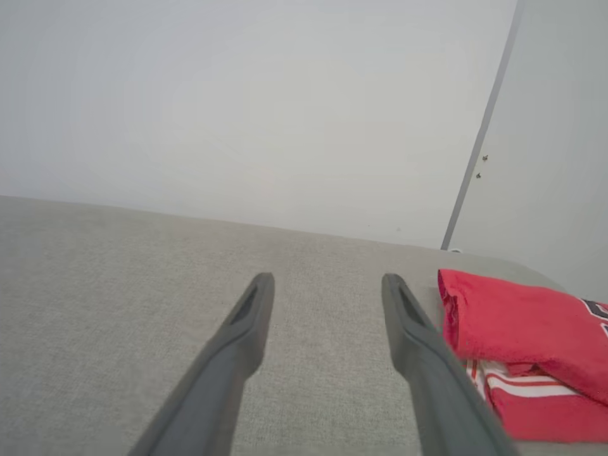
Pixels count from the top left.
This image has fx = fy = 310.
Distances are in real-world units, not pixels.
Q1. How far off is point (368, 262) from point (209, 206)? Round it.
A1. ~16 in

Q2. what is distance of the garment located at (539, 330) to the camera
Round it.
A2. ~10 in

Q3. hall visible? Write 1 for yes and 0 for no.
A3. 0

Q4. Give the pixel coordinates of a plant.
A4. I can't find the plant in this picture.

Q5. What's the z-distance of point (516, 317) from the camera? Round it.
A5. ~10 in

